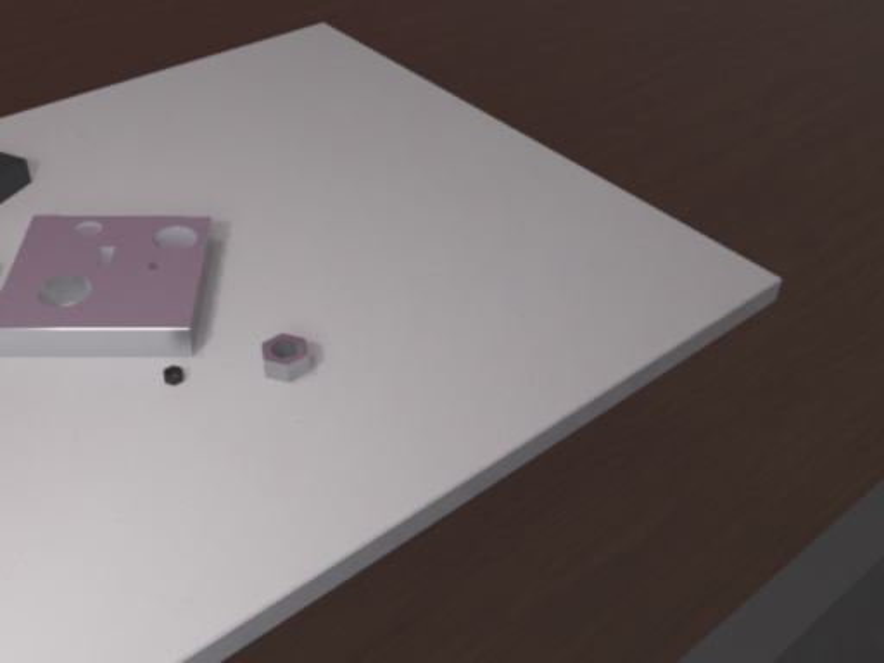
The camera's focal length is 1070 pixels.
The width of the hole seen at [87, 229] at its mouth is 26 millimeters.
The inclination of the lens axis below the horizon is 39 deg.
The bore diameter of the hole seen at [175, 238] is 41 millimeters.
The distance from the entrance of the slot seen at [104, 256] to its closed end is 6 millimeters.
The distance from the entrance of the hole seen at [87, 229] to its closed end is 4 millimeters.
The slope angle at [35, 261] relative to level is 0 deg.
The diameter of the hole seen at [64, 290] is 46 millimeters.
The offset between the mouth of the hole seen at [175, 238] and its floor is 8 millimeters.
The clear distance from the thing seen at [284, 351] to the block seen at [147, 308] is 61 millimeters.
